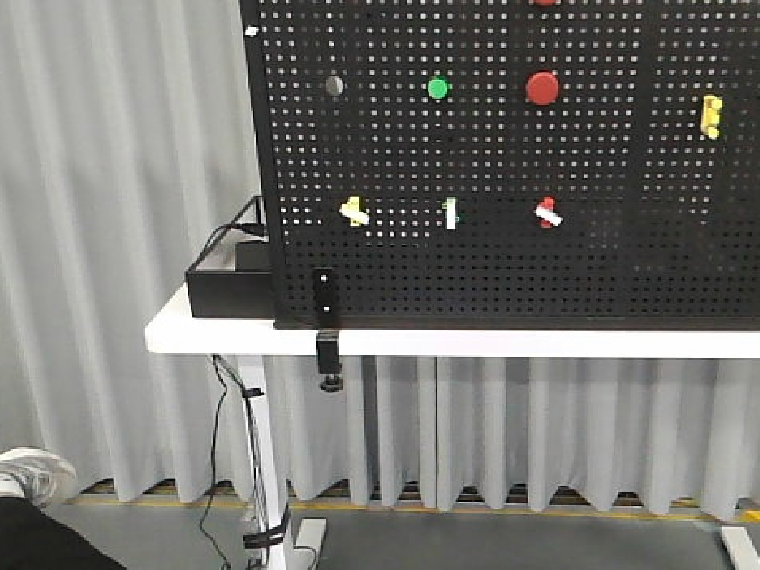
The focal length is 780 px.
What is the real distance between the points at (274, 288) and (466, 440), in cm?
102.9
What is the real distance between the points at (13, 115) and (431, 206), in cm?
122.0
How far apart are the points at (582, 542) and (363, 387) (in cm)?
67.8
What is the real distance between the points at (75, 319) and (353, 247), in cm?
124.2
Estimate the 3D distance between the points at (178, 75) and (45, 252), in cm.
55.1
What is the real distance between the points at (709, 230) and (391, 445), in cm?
111.7
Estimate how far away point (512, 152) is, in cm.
99.0
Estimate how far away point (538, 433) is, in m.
1.94
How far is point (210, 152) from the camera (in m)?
1.70
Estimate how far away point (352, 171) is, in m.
1.00
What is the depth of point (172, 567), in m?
1.95
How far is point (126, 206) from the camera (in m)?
1.86
